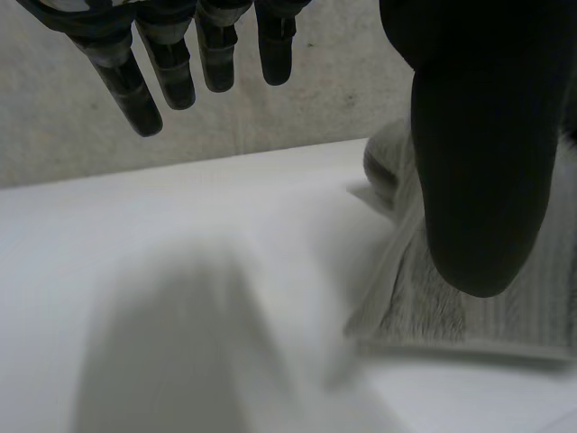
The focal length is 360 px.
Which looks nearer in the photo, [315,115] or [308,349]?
[308,349]

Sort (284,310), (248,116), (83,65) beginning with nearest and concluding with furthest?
1. (284,310)
2. (83,65)
3. (248,116)

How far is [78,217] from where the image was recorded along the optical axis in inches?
16.45

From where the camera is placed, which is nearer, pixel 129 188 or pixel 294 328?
pixel 294 328

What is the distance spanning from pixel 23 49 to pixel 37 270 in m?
0.31

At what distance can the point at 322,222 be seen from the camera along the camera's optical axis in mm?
419

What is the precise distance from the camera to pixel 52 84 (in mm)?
477

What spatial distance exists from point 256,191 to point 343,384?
0.28 meters

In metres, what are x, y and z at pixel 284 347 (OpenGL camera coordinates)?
(-0.004, -0.101, -0.277)

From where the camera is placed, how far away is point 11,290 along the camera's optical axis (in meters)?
0.32

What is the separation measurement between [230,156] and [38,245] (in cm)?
31.4

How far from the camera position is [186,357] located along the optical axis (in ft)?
0.87

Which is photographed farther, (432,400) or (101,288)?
(101,288)

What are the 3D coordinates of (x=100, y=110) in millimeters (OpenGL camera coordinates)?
(-273, 158, -509)

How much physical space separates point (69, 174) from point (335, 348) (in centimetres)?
46.8

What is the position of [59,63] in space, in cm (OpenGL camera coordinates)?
(-31.0, 21.0, -47.2)

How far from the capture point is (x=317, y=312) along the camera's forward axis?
306 mm

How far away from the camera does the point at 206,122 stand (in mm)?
570

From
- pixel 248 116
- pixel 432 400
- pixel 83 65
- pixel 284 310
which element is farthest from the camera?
pixel 248 116

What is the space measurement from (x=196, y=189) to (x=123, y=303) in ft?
0.68

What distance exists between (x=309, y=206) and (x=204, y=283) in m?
0.17

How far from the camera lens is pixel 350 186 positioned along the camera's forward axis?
49.3 centimetres

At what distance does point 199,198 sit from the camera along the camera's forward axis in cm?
45.6
